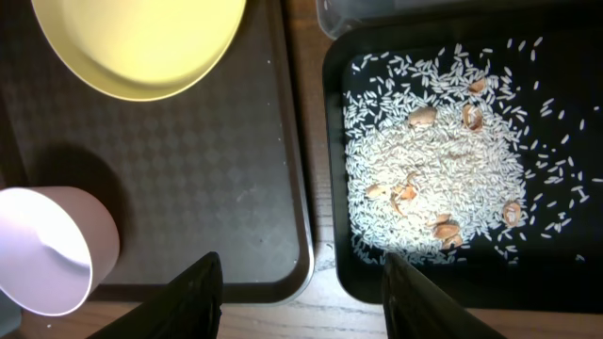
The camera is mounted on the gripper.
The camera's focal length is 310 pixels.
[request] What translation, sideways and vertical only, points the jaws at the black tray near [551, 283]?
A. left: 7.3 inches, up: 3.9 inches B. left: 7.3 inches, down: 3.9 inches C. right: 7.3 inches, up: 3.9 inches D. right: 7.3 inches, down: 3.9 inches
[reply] D. right: 7.3 inches, down: 3.9 inches
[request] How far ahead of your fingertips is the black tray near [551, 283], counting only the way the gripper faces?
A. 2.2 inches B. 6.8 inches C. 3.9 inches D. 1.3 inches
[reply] C. 3.9 inches
